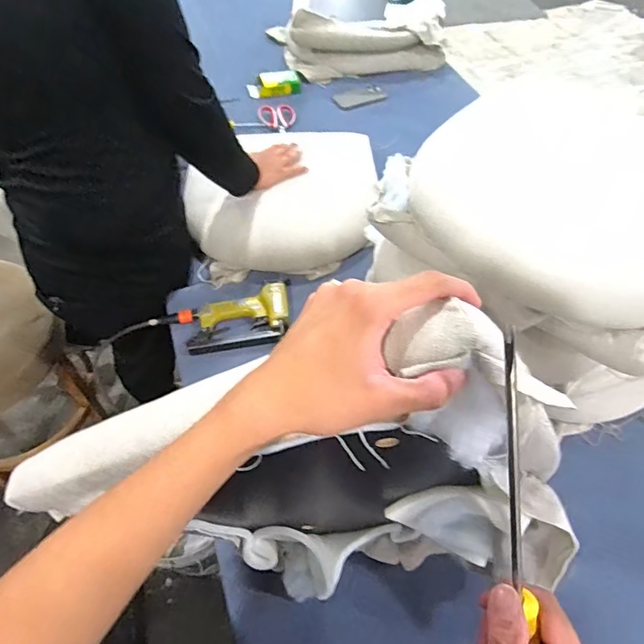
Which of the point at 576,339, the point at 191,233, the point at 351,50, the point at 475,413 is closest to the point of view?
the point at 475,413

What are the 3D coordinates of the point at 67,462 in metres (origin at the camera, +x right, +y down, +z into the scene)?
(-0.227, 0.125, 0.435)

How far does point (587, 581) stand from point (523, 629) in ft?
1.810

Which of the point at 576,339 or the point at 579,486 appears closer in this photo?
the point at 576,339

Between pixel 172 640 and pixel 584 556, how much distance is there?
109.2 cm

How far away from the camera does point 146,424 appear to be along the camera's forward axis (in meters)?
0.410

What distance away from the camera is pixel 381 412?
0.277 metres

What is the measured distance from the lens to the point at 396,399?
274 millimetres

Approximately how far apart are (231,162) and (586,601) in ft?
3.192

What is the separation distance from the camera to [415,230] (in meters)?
0.731

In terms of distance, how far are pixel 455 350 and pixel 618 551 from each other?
0.646 metres

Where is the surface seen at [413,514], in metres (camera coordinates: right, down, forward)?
(0.108, 0.225, 0.565)

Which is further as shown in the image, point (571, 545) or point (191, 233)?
point (191, 233)

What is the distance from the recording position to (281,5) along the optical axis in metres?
1.779

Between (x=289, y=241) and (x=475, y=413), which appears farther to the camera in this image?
(x=289, y=241)

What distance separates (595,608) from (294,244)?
0.785 meters

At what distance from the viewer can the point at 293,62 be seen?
1541 mm

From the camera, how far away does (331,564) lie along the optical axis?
2.091 feet

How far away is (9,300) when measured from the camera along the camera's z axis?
1.194m

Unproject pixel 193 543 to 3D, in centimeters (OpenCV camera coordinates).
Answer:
(-30.1, 52.1, 114.6)

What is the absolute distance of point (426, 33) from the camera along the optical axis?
57.14 inches

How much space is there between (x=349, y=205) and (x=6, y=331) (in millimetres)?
873

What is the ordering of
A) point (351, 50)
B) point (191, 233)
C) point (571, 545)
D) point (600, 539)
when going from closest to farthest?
point (571, 545) < point (600, 539) < point (191, 233) < point (351, 50)
